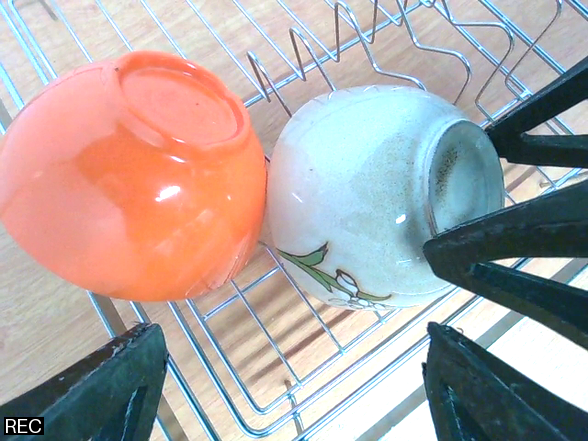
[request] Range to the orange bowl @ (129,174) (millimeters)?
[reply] 123 mm
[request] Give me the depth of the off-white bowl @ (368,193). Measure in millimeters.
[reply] 133 mm
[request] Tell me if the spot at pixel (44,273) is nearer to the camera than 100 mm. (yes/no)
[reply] No
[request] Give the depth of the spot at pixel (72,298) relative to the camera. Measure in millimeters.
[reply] 239 mm
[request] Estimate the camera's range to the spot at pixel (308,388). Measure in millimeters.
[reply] 225 mm
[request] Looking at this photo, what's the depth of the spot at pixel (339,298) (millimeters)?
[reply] 158 mm
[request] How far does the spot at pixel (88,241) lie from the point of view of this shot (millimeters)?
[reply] 125 mm
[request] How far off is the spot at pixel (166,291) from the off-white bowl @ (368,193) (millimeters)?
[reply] 87 mm
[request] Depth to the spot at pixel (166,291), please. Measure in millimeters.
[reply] 142 mm
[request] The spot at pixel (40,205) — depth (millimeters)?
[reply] 124 mm
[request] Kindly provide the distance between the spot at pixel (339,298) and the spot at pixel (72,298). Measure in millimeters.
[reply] 188 mm
